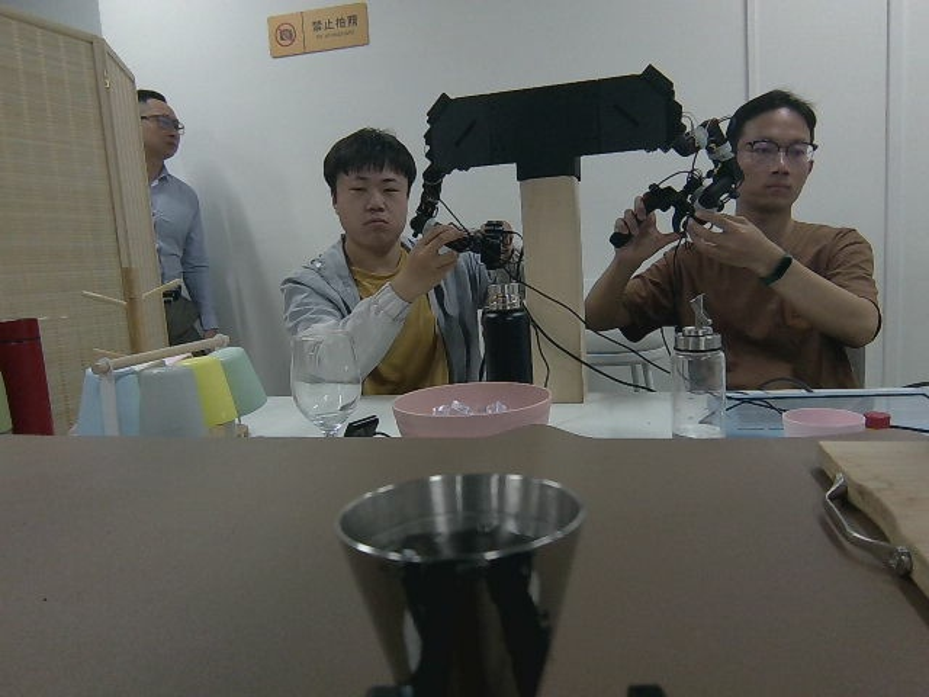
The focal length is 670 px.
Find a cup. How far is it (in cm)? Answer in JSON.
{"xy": [459, 558], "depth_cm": 16.8}
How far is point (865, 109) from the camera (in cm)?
214.0
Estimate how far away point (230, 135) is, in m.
2.62
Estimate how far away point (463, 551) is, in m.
0.22
